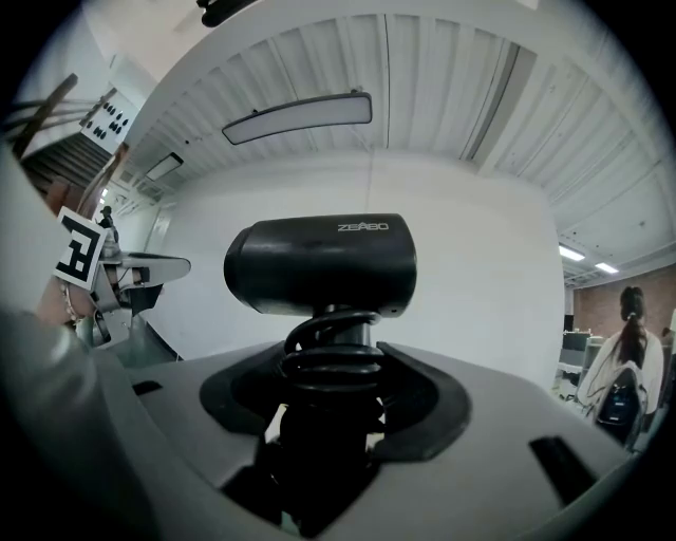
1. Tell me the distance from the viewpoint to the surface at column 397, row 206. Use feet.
The depth is 4.4 feet.
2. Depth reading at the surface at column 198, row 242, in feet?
5.5 feet from the camera.
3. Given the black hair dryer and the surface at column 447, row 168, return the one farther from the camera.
Looks like the surface at column 447, row 168.
